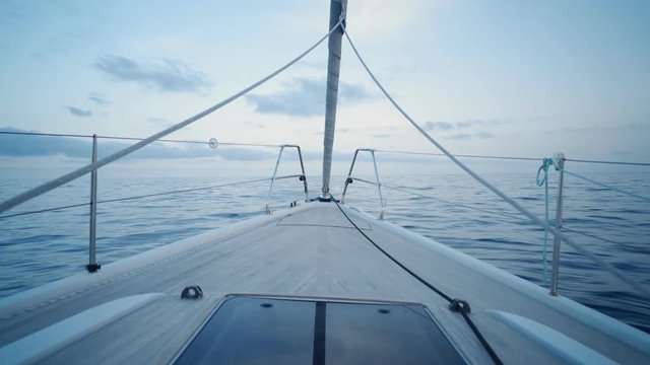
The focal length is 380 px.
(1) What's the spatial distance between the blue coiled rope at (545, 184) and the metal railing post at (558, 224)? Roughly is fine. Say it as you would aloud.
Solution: Twenty centimetres
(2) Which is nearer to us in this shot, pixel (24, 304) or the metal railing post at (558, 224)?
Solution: Pixel (24, 304)
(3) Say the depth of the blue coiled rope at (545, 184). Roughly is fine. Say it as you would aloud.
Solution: One hundred sixty-six centimetres
